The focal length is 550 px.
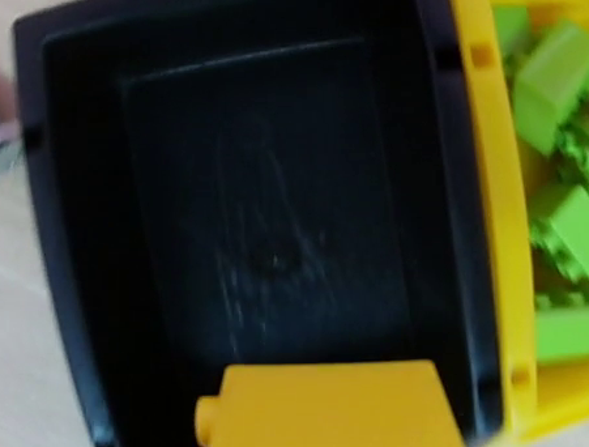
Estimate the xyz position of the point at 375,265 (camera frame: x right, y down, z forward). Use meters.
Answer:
(0.032, 0.017, 0.217)

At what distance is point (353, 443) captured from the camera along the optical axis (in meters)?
0.077

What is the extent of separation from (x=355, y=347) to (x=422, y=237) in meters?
0.063

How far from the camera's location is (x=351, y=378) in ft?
0.315

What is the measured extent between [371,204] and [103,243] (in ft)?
0.339

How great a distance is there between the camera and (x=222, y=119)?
21.1 centimetres

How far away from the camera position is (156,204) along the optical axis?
0.213 m

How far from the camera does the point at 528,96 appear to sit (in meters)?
0.173

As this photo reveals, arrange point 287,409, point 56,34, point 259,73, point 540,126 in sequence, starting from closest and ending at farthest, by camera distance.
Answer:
point 287,409, point 56,34, point 540,126, point 259,73

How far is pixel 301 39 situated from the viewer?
0.662 ft

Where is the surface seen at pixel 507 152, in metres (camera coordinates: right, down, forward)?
(0.056, -0.019, 0.136)

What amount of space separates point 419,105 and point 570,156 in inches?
3.22

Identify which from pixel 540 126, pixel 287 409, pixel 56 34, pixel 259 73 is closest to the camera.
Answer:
pixel 287 409

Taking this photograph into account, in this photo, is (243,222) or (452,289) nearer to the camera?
(452,289)

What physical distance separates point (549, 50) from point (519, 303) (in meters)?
0.088

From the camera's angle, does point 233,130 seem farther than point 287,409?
Yes

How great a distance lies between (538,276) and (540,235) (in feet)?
0.074

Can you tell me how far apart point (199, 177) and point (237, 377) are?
5.00 inches

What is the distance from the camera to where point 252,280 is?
21.7 centimetres

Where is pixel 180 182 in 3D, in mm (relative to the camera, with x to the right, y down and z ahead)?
(-44, -16, 212)

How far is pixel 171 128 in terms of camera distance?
210 millimetres

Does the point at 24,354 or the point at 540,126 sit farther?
the point at 24,354

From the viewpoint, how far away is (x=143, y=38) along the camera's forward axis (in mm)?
153
